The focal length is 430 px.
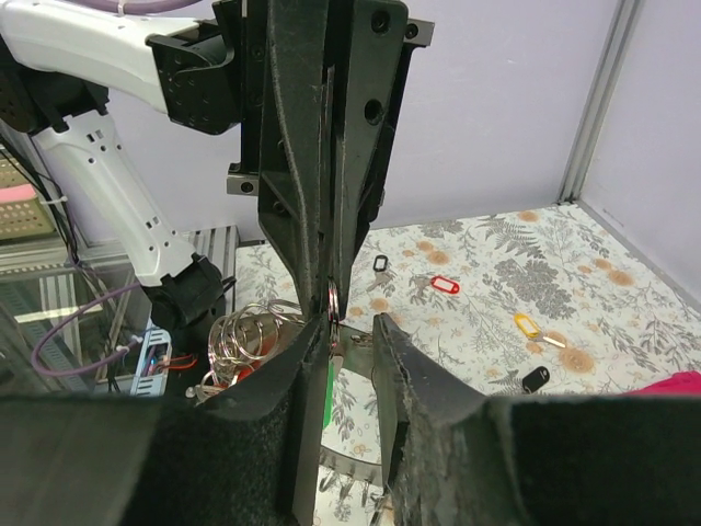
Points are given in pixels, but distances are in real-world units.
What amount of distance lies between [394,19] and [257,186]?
0.097 meters

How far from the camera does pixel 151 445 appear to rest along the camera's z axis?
1.26 inches

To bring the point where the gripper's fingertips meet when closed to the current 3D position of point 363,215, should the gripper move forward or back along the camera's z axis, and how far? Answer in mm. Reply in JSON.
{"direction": "forward", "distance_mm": 65}

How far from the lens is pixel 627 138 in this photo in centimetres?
78.0

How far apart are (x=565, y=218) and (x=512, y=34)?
1.186 ft

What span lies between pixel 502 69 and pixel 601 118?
0.239 meters

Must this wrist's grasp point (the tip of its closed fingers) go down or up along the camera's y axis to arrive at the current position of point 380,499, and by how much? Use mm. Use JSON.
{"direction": "down", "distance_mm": 221}

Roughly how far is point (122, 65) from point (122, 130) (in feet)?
1.519

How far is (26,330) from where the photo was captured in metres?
0.690

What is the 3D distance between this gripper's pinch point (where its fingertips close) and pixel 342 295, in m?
0.010

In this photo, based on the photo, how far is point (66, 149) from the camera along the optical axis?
1.379 ft

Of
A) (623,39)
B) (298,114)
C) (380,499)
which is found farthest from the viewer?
(623,39)

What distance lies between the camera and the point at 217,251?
31.25 inches

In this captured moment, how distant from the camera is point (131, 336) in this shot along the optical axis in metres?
0.639

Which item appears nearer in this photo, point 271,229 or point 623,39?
point 271,229

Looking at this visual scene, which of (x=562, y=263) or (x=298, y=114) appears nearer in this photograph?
(x=298, y=114)

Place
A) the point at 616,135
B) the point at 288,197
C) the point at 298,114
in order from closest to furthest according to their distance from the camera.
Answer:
1. the point at 298,114
2. the point at 288,197
3. the point at 616,135

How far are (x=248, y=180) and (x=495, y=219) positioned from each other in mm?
732

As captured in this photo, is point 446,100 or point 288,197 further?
point 446,100

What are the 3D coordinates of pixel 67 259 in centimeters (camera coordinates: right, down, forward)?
(-53.9, -1.6, 79.7)

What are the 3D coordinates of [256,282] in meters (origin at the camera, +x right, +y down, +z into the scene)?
(-0.166, 0.024, 0.729)

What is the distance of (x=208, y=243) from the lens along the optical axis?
32.14 inches

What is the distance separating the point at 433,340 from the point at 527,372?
0.132m

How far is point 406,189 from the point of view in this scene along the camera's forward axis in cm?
88.0

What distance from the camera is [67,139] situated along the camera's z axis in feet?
1.360

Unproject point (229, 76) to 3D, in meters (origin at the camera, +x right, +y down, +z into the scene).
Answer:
(-0.076, -0.116, 0.258)

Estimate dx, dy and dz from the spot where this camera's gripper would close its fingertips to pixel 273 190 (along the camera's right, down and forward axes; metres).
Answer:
(-0.035, -0.053, 0.041)
